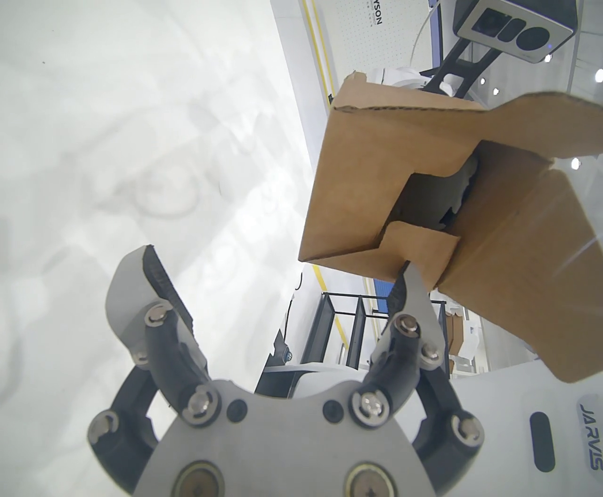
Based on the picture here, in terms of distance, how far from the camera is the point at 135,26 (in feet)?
0.630

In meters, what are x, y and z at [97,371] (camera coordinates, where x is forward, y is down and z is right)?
(0.176, 0.098, -0.158)

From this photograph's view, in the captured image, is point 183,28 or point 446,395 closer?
point 446,395

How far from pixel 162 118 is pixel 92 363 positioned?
0.237 metres

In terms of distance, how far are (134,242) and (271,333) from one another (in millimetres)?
307

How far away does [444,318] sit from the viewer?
173.4cm

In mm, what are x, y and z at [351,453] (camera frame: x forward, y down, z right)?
(48, 45, 14)

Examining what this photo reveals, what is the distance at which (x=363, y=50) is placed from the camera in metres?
2.153

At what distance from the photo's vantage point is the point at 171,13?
8.84 inches

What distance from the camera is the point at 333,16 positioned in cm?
203.6

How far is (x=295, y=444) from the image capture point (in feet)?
0.164

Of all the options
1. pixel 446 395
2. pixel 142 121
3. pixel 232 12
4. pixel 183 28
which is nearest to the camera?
pixel 446 395

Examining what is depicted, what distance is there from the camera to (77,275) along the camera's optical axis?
0.544ft

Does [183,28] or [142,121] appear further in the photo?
[183,28]

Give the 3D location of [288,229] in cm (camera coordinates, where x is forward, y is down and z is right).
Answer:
(49.4, -5.0, 0.1)

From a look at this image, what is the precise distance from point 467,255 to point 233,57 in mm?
395

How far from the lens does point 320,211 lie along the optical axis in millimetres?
108

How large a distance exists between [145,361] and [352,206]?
3.95 inches

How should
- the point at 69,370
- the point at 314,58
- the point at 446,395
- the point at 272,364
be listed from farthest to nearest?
the point at 314,58
the point at 272,364
the point at 69,370
the point at 446,395

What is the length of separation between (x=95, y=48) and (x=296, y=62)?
2.288 m

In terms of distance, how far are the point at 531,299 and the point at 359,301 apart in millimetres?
2151

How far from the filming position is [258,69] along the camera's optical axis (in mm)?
373

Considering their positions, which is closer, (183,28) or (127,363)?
(127,363)
